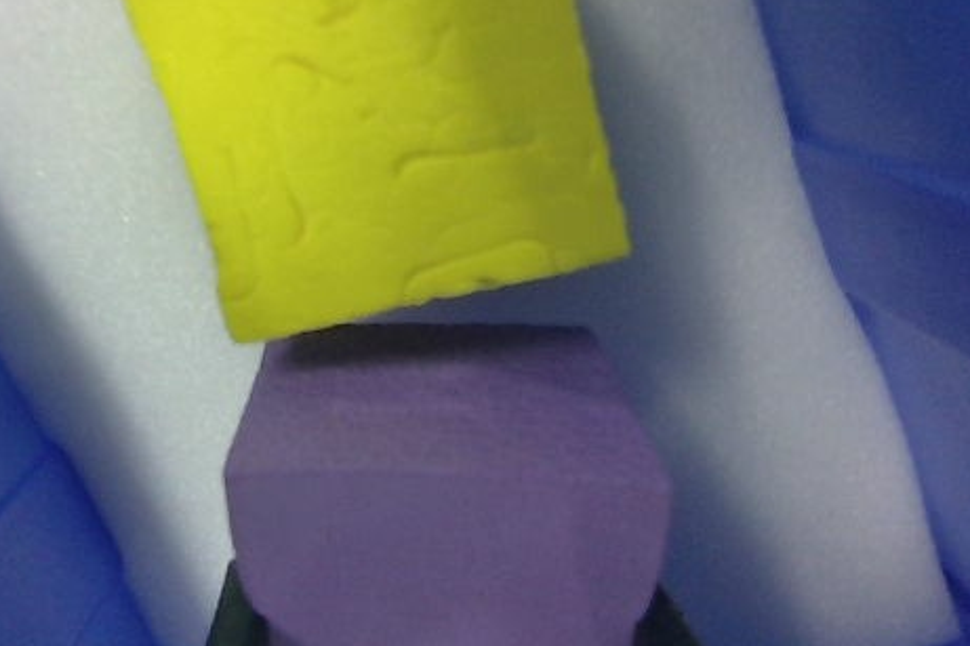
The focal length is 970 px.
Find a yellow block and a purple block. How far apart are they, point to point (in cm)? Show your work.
Yellow block: pixel (365, 47), depth ≈ 13.7 cm
Purple block: pixel (449, 491), depth ≈ 12.5 cm
Offset across the image ≈ 6.0 cm
Depth offset = 13.7 − 12.5 = 1.2 cm
Total distance = √(offset across the image² + depth offset²) = √(6.0² + 1.2²) = 6.1 cm
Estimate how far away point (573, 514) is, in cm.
12.5
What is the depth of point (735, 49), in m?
0.195
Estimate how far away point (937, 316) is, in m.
0.163
